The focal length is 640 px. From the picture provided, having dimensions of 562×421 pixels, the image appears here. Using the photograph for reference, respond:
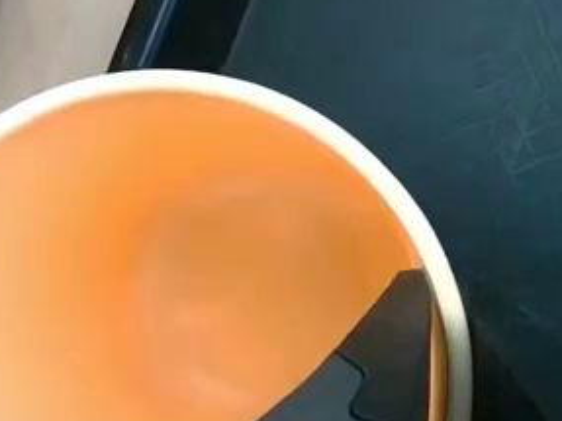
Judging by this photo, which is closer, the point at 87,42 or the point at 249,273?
the point at 249,273

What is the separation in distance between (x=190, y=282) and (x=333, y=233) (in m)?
0.034

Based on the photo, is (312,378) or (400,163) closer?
(312,378)

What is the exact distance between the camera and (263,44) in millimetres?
198

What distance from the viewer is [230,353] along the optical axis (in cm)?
14.7

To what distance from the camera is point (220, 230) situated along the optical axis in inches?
5.69

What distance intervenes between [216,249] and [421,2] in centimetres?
10.4

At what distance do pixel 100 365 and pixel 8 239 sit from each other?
0.113 ft

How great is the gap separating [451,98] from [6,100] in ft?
0.450

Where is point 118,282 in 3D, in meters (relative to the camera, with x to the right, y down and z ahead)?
(-0.034, 0.015, 0.144)

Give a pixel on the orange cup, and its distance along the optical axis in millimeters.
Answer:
[143,282], 147 millimeters

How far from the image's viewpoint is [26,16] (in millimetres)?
209

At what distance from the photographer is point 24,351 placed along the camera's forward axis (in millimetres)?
130

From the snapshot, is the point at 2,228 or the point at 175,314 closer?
the point at 2,228

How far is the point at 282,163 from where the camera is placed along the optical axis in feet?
0.428

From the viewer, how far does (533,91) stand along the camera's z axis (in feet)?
0.613

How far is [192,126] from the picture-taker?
116 mm

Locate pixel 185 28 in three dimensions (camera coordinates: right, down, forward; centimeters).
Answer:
(-2.7, -5.2, 18.7)
